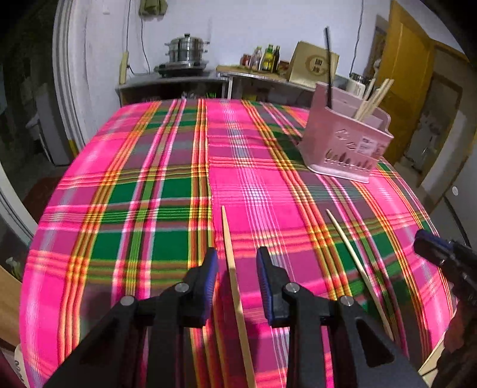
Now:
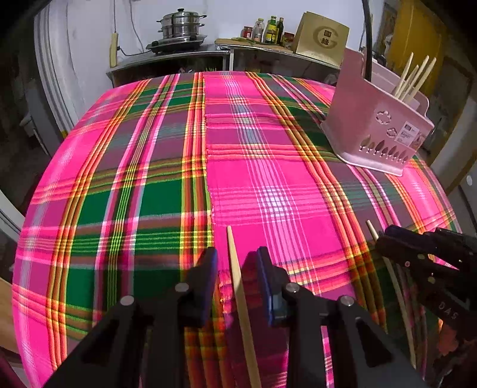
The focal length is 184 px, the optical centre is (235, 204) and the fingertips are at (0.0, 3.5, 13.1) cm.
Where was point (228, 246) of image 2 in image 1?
[222, 217]
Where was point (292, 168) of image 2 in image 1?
[270, 174]
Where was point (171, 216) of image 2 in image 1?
[184, 198]
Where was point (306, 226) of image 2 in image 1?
[277, 209]
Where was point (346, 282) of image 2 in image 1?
[308, 248]
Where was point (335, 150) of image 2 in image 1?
[306, 163]
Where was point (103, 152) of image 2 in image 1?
[127, 156]
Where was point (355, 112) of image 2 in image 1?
[319, 132]
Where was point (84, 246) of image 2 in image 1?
[114, 217]
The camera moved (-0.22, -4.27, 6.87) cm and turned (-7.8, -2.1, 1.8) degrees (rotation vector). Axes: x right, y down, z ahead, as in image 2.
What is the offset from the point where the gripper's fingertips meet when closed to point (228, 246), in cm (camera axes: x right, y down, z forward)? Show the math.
Match in image 1: (222, 217)
Lens distortion: small
Without the rotation = (222, 217) rotated by (7.8, 2.1, -1.8) degrees = (229, 192)
Disparity in y = 192 - 246 = -54 px
Pixels from centre = 192 - 204 = -12 px
Depth = (focal length · move down - pixels from centre · move ahead) / disparity = (184 · (-4.27) - (-12) · 6.87) / (-54) = (-785.68 - (-82.44)) / (-54) = -703.24 / (-54) = 13.0 cm
Right of the camera = (x - centre x) · depth / focal length = (228 - 235) · 13.0 / 184 = -0.5 cm
Down from the camera = (y - centre y) · depth / focal length = (246 - 204) · 13.0 / 184 = 3.0 cm
From the fingertips = (right, down, depth) - fingertips = (-0.5, 3.0, 13.0) - (0.0, 3.5, 13.1) = (-0.5, -0.5, -0.1) cm
Between the fingers? yes
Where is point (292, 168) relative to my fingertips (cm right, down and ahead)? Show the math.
Match in image 1: (270, 174)
Lens distortion: small
Without the rotation = (270, 174) rotated by (7.8, 2.1, -1.8) degrees = (277, 146)
Disparity in y = 146 - 168 = -22 px
Pixels from centre = 146 - 204 = -58 px
Depth = (focal length · move down - pixels from centre · move ahead) / disparity = (184 · (-4.27) - (-58) · 6.87) / (-22) = (-785.68 - (-398.46)) / (-22) = -387.22 / (-22) = 17.6 cm
Right of the camera ≈ 5.7 cm
Down from the camera ≈ -3.6 cm
From the fingertips = (right, down, depth) - fingertips = (5.7, -3.6, 17.6) - (0.0, 3.5, 13.1) = (5.7, -7.1, 4.5) cm
Between the fingers? no
